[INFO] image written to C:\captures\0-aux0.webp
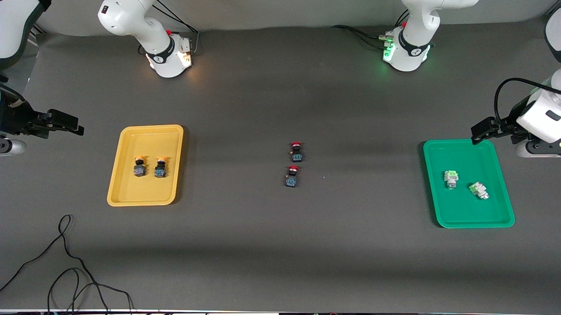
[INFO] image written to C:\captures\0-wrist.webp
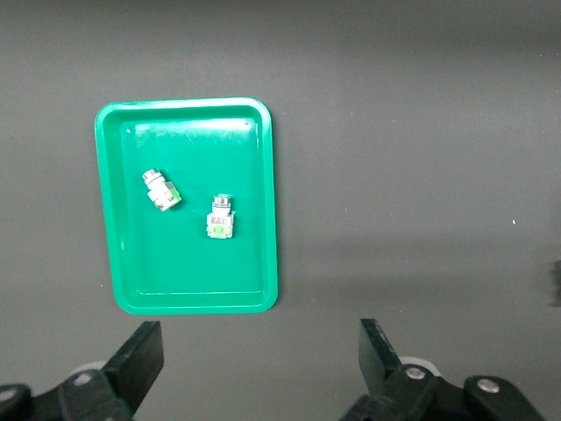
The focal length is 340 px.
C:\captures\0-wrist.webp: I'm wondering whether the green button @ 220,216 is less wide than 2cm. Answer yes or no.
No
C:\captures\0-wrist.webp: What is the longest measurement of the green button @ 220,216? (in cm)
Approximately 6.6cm
